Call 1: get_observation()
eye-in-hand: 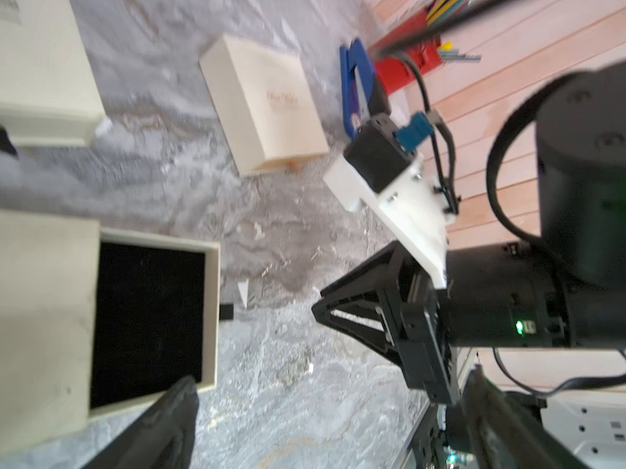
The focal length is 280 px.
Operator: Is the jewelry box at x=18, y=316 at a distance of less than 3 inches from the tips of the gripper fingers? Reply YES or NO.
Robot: NO
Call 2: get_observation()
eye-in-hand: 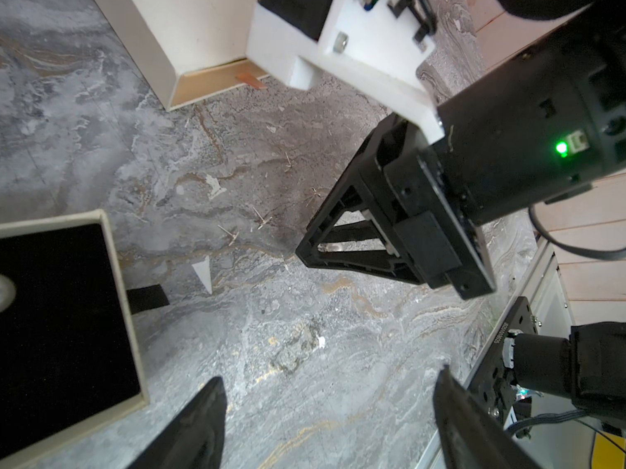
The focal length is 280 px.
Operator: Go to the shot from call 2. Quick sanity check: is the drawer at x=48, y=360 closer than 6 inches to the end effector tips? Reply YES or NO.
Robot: YES
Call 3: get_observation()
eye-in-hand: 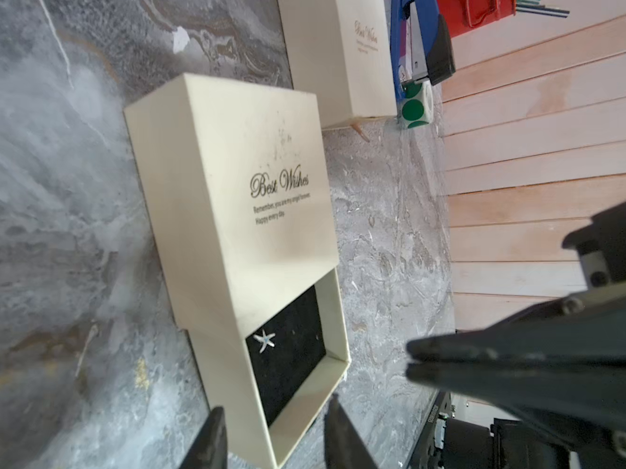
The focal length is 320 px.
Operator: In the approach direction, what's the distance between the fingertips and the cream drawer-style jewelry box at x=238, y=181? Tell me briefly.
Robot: 1.5 inches along the approach axis.
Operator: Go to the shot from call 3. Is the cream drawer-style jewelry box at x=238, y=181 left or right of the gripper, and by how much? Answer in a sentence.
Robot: It comes to 0.5 inches to the left.
